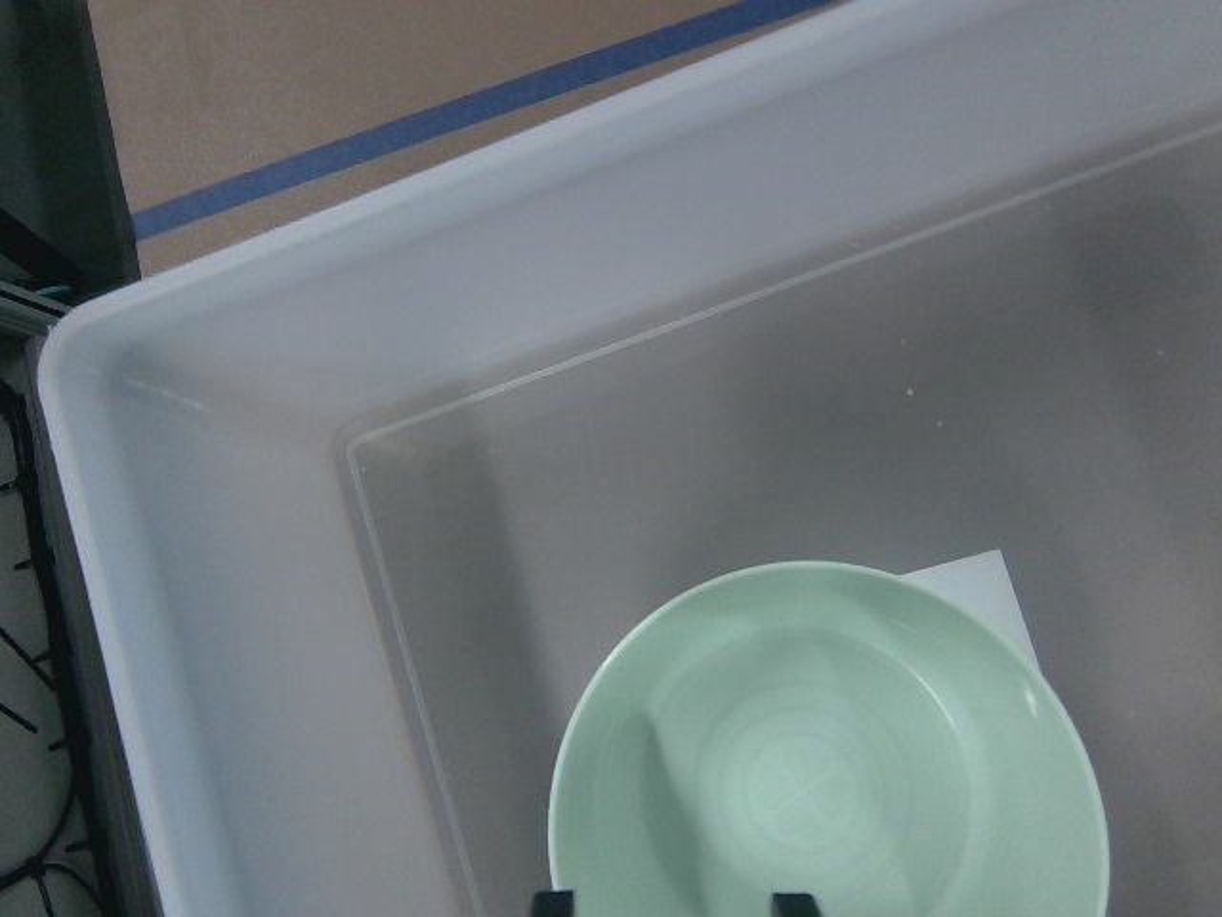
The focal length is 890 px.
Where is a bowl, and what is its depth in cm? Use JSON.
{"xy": [812, 726], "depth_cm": 23.7}
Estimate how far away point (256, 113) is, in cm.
28.9
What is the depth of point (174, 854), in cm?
15.9
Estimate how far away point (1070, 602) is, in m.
0.234
